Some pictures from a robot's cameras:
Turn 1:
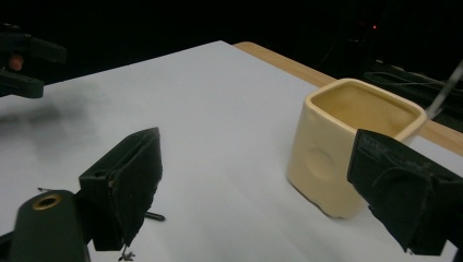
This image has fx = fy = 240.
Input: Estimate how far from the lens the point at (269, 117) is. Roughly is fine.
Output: 15in
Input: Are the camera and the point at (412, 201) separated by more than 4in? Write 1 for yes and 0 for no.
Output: 0
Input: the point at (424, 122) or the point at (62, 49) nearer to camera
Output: the point at (424, 122)
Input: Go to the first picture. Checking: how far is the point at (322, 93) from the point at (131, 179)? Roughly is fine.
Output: 8in
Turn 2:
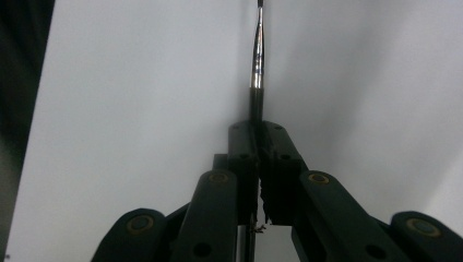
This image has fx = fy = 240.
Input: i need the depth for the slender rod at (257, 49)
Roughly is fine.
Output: 4in
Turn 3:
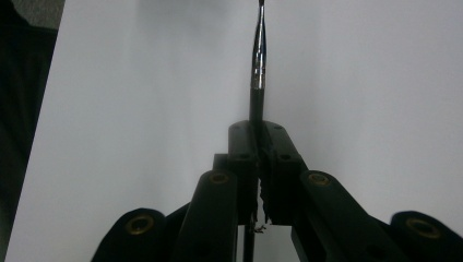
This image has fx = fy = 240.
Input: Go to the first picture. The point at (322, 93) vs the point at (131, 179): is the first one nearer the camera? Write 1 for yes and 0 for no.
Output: 0
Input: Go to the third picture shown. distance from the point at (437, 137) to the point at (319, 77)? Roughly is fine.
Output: 5in
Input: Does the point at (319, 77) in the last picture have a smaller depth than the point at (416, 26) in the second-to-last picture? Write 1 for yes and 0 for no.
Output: 0
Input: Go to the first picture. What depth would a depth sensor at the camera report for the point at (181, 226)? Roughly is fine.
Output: 9in
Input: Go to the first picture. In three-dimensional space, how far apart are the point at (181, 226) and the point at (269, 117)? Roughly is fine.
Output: 8in
